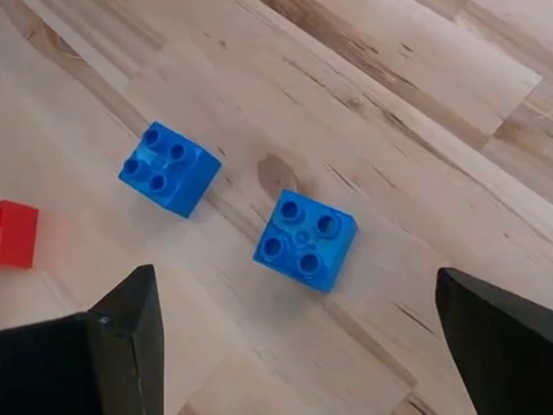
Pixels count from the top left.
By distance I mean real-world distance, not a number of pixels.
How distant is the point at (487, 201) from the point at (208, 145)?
13.3 centimetres
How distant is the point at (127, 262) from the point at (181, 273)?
3.0 centimetres
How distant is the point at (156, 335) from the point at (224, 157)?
12.3 centimetres
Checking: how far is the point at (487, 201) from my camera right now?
16.2 centimetres
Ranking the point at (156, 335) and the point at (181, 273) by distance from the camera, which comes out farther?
the point at (181, 273)
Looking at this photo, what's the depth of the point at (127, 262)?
20.3 centimetres
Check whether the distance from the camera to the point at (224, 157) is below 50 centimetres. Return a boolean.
true
